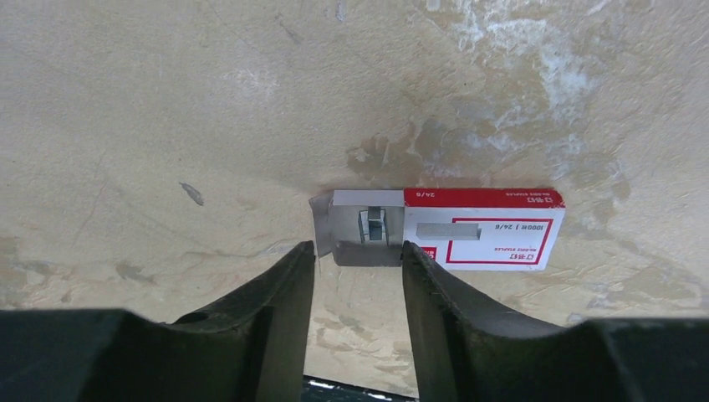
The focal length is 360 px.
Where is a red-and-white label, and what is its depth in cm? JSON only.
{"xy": [420, 197], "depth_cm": 15.9}
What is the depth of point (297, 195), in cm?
17.2
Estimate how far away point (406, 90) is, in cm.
14.0
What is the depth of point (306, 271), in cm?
11.9
